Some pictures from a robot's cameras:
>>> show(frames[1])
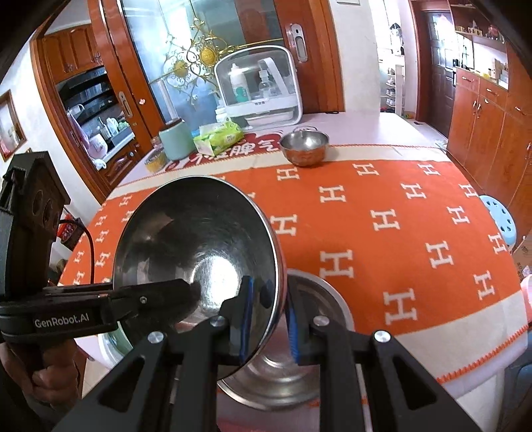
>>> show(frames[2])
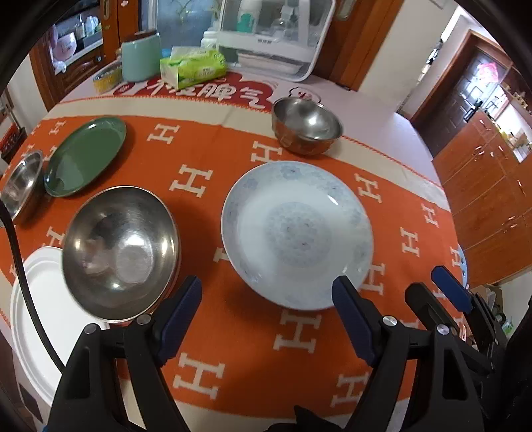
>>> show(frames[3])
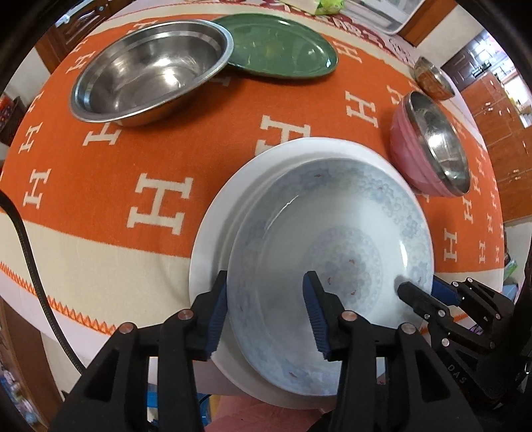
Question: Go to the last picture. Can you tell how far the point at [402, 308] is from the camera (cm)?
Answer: 14.4 centimeters

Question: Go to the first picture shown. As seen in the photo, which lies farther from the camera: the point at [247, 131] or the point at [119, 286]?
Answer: The point at [247, 131]

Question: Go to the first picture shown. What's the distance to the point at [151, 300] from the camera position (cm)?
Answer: 11.2 centimeters

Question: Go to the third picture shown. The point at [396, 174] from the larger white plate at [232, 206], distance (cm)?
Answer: 15.5 centimeters

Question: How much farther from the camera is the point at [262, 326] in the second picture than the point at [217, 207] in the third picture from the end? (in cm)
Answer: 4.8 centimeters

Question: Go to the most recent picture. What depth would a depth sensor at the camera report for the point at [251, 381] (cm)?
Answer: 11.1 centimeters

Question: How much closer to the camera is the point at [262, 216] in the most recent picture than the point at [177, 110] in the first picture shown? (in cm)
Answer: 62.8 centimeters

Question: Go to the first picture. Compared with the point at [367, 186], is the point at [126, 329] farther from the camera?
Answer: No

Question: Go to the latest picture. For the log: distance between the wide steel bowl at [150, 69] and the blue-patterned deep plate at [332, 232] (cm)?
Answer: 24.6 centimeters

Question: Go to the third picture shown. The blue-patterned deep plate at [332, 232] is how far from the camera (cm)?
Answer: 14.8 centimeters

